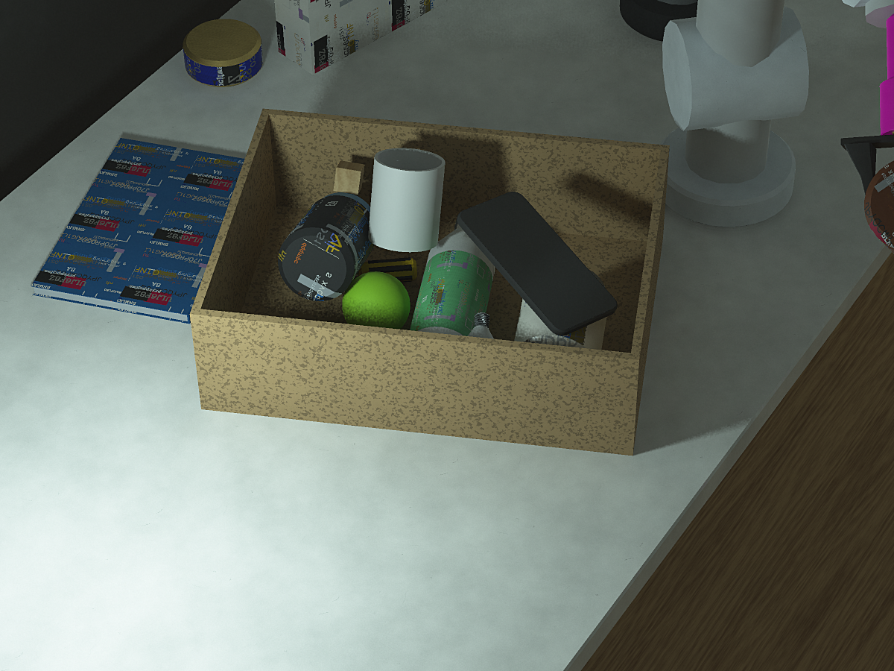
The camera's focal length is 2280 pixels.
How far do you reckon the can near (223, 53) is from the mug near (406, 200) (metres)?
Close to 0.42 metres.

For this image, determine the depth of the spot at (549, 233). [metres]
Close to 2.12 metres.

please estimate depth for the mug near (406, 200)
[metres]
2.12 metres from the camera.

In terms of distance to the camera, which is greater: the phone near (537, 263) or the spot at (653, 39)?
The spot at (653, 39) lies farther out.

